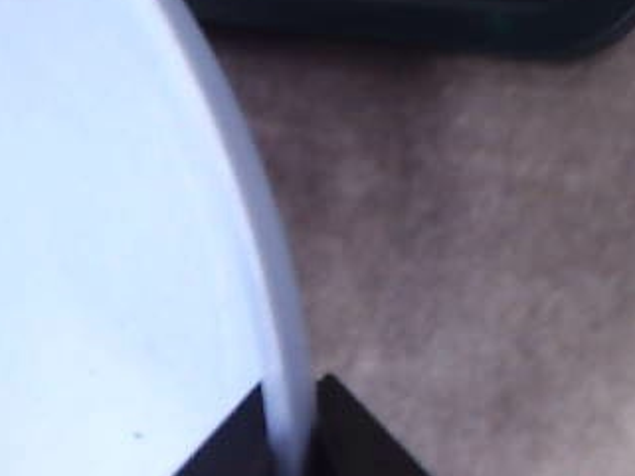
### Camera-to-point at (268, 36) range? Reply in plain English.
The point at (268, 36) appears at a camera distance of 22.4 centimeters.

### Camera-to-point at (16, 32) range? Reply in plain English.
The point at (16, 32) appears at a camera distance of 14.2 centimeters.

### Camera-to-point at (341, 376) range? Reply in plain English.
The point at (341, 376) appears at a camera distance of 21.4 centimeters.

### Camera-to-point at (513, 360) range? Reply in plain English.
The point at (513, 360) appears at a camera distance of 19.6 centimeters.

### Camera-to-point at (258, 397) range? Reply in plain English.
The point at (258, 397) appears at a camera distance of 11.6 centimeters.

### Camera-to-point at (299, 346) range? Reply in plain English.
The point at (299, 346) appears at a camera distance of 10.2 centimeters.

